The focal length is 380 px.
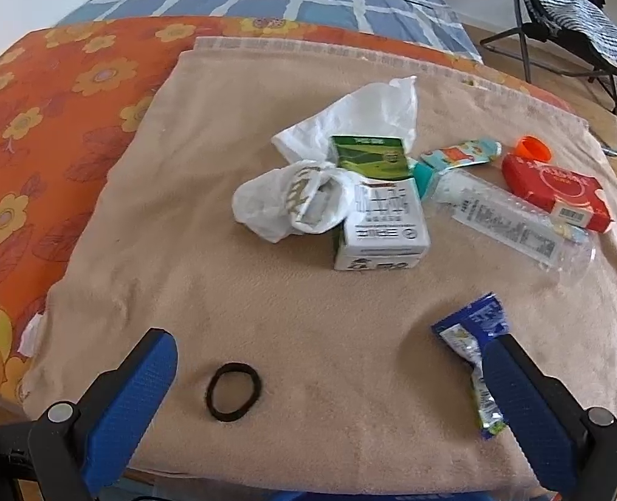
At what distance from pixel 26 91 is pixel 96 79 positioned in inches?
5.75

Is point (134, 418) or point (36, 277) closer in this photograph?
point (134, 418)

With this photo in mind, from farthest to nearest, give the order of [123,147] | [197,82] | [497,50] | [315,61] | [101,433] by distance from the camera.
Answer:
[497,50], [315,61], [197,82], [123,147], [101,433]

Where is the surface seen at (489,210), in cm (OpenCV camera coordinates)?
(17.1, -3.7, 32.5)

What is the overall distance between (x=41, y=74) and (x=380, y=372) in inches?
26.58

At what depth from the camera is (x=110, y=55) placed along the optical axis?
0.495 metres

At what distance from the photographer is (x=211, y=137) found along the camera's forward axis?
365mm

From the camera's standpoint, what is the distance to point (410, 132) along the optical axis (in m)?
0.372

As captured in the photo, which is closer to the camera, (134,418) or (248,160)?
(134,418)

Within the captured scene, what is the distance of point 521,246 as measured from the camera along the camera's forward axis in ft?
1.068

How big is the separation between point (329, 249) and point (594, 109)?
5.690 ft

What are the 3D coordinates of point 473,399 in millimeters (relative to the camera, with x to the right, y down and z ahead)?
(120, 113, 243)

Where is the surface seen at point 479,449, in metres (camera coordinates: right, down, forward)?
(0.120, 0.145, 0.222)

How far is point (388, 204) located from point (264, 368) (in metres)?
0.154

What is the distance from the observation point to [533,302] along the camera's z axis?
293mm

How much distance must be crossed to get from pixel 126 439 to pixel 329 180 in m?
0.235

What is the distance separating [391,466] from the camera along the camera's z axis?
21.6 cm

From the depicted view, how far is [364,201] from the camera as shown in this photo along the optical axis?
286mm

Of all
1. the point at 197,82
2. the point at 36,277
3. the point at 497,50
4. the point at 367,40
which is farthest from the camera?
the point at 497,50

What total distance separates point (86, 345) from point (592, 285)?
0.472 metres

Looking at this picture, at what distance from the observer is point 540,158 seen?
1.217 ft

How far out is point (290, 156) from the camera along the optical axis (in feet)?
1.099

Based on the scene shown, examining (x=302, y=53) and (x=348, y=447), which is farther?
(x=302, y=53)
